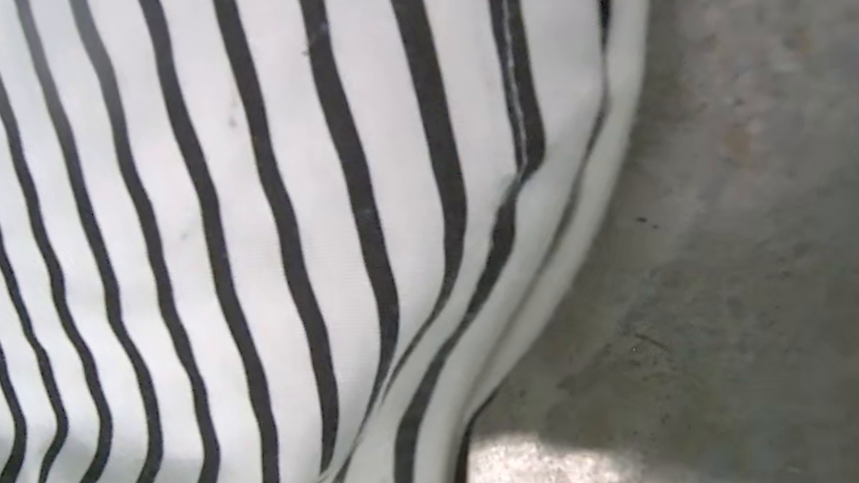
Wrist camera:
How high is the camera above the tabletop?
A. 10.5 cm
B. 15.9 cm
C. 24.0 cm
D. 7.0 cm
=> A. 10.5 cm
